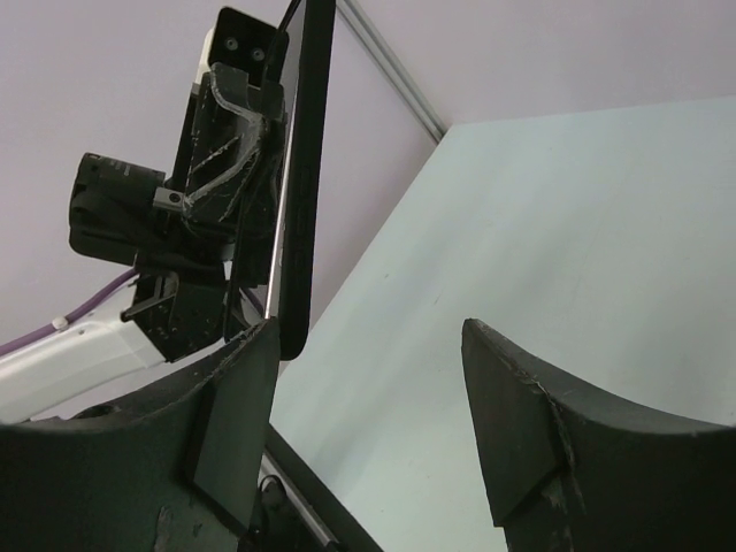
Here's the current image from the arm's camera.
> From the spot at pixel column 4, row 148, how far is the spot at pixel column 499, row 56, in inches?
Close to 28.1 inches.
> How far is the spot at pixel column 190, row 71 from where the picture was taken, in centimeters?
Roughly 67.9 centimeters from the viewpoint.
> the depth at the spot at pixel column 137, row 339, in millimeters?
Looks like 349 millimeters.
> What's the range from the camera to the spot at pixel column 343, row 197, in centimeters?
I'd estimate 87.9 centimeters.
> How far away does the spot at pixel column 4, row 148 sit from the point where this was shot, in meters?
Roughly 0.569 meters from the viewpoint.
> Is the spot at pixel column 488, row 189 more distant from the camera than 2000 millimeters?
no
